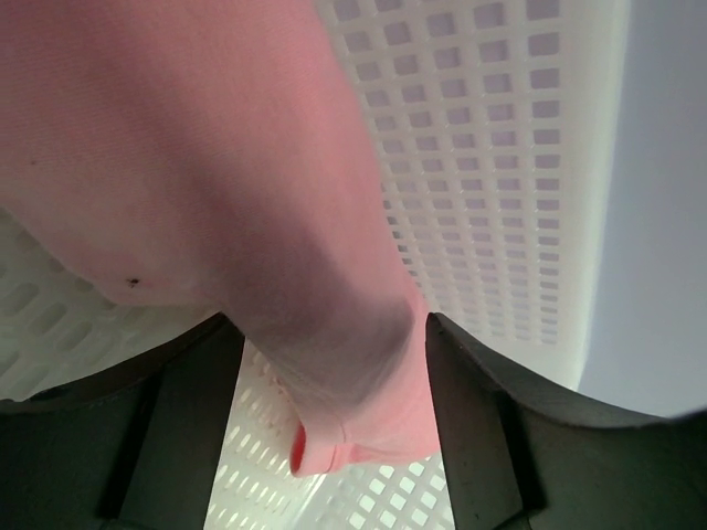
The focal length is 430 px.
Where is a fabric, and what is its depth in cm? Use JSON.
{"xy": [190, 157], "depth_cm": 9.3}
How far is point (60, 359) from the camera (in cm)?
12.2
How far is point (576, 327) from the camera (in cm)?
22.0
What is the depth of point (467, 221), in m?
0.183
